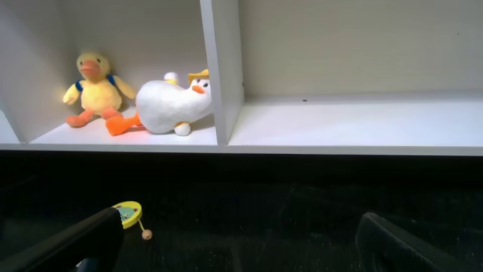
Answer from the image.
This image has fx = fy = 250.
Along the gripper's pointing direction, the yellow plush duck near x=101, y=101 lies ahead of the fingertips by 32 cm.
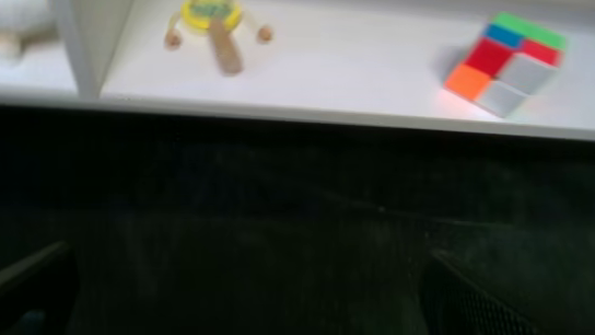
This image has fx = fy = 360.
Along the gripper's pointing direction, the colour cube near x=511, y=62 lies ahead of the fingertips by 17 cm.
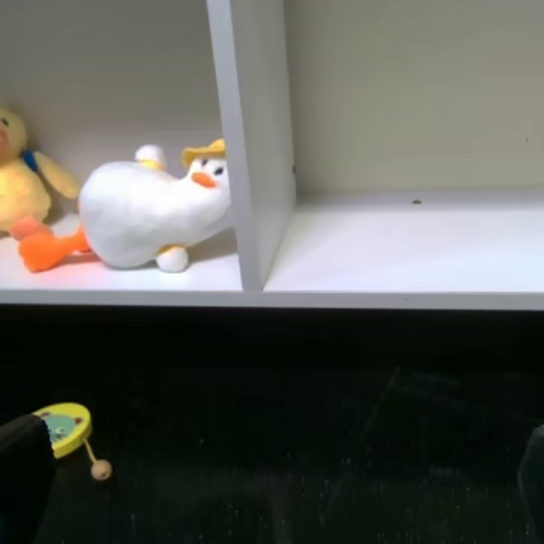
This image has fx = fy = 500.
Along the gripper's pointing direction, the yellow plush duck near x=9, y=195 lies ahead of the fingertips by 33 cm.
